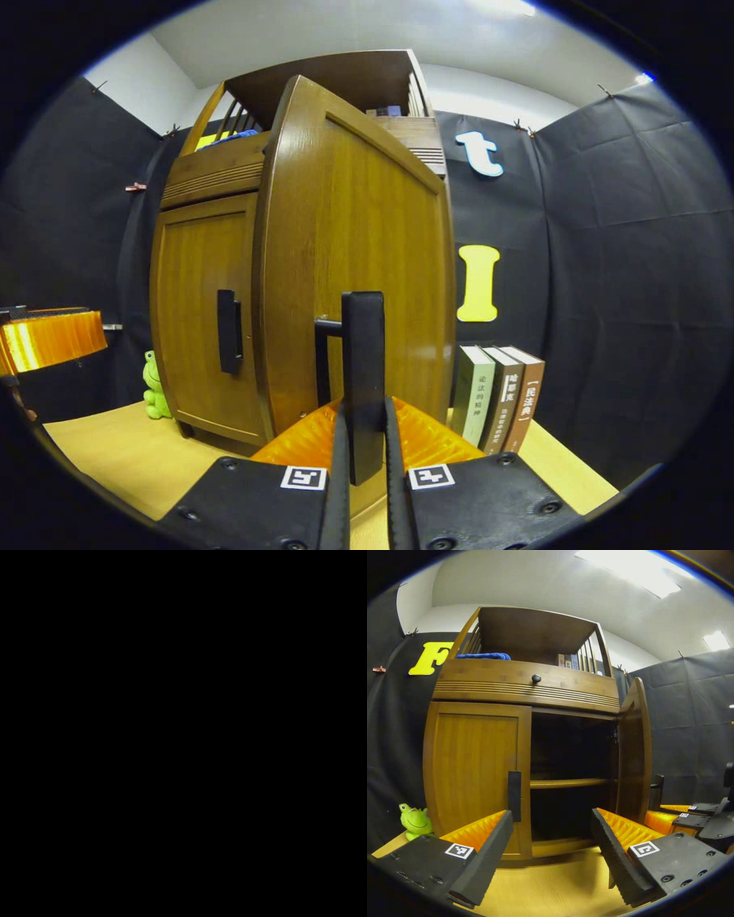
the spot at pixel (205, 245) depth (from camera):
40.3 centimetres.
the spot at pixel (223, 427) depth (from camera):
37.7 centimetres.
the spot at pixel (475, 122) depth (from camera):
103.8 centimetres.
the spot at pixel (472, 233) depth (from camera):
96.5 centimetres.
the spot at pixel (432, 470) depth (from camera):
5.8 centimetres.
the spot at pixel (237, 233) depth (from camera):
39.8 centimetres.
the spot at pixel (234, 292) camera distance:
39.0 centimetres.
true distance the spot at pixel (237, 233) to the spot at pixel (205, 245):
7.4 centimetres.
